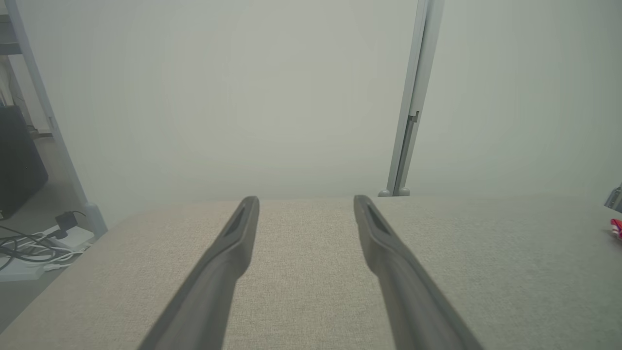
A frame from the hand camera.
Of the two, pixel <415, 63> and the power strip located at <77, 238>, the farther is the power strip located at <77, 238>.
Pixel <204, 63> is farther from the camera than pixel <94, 288> by 12.9 inches.
The depth of pixel <173, 44> is 23.2 inches.
Pixel <94, 288> lies at a distance from the power strip located at <77, 238> of about 37.0 inches.
Of the two, pixel <77, 73> and pixel <299, 205>, the farther is pixel <77, 73>.
